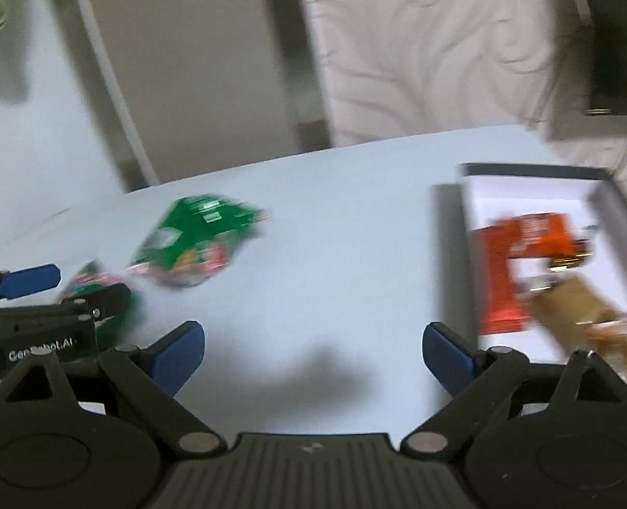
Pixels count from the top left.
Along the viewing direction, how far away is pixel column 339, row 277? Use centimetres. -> 33.5cm
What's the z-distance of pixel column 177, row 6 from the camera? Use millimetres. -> 442mm
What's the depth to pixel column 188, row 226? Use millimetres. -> 328mm
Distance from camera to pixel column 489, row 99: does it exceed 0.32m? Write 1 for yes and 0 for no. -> 1
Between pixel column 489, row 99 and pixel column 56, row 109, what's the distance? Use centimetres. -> 79.1cm
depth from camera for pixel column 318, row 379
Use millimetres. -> 262mm
